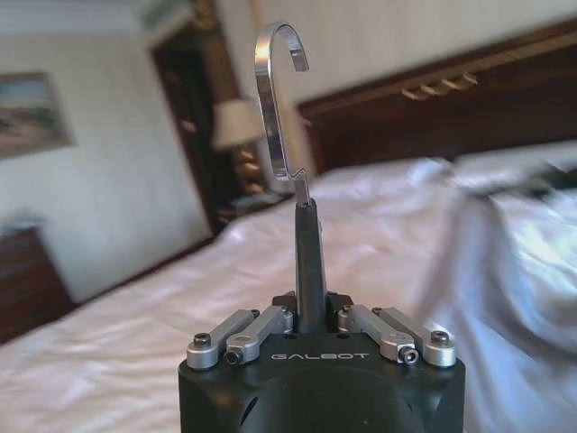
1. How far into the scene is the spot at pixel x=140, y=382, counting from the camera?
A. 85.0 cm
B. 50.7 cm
A
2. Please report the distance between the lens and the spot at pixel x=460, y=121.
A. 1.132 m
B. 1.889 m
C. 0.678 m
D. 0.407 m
B
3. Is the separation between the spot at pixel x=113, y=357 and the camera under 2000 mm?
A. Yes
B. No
A
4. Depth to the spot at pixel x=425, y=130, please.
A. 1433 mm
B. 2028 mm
B
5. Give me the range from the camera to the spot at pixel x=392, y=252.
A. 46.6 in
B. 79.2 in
A
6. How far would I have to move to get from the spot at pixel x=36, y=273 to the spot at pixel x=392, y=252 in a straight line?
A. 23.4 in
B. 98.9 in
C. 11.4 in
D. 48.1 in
B
